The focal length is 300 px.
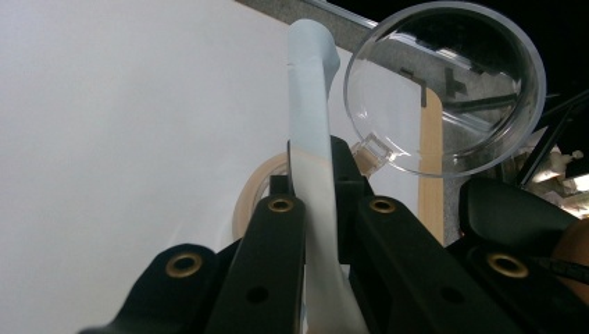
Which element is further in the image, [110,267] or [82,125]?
[82,125]

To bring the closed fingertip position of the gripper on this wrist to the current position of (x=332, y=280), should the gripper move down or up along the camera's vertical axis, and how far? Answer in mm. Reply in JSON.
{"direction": "down", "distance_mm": 24}

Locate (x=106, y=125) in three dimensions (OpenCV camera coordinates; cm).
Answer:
(-14.4, -3.1, 23.1)

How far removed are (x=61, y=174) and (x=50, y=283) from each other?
7.1 cm

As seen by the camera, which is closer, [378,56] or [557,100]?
[378,56]

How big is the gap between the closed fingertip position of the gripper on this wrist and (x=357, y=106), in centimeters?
5.9

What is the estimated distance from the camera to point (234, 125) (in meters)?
0.266

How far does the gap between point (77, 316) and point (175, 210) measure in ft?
0.272

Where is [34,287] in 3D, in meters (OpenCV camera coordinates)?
(-0.154, 0.072, 0.178)

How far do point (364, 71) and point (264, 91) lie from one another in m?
0.166

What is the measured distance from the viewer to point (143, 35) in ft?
0.903

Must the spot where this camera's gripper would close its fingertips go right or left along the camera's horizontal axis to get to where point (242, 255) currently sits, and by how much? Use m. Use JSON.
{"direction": "left", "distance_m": 0.021}

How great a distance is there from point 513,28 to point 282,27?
0.272 m

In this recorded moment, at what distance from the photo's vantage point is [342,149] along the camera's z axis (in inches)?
4.41

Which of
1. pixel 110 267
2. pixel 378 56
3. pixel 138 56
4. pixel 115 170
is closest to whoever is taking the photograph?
pixel 378 56

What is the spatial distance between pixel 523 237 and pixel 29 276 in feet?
1.501

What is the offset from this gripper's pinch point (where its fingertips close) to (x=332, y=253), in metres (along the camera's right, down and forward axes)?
(0.000, 0.018, -0.029)

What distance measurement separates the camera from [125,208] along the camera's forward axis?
211mm

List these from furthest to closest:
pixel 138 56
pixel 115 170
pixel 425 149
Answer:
1. pixel 425 149
2. pixel 138 56
3. pixel 115 170

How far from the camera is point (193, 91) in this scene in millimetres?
267

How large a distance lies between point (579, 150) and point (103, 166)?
4.910 ft

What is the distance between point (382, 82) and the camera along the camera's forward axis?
1.151ft

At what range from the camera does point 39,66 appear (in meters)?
0.234

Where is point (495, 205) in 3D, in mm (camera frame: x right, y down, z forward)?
(243, 47, 358)

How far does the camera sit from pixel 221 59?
29.2 centimetres

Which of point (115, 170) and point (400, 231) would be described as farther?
point (115, 170)

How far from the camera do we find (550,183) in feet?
4.008
